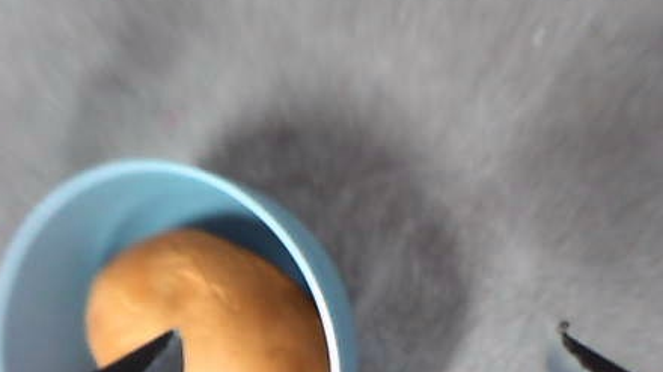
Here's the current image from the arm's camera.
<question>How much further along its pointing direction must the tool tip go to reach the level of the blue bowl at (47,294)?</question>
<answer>0.089 m.</answer>
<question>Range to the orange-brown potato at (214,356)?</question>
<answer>0.195 m.</answer>
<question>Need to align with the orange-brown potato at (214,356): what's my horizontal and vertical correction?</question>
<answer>Left by 0.045 m, down by 0.035 m.</answer>
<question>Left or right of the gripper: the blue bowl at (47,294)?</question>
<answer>Left.</answer>
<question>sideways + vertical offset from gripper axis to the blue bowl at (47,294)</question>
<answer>Left by 0.109 m, down by 0.035 m.</answer>
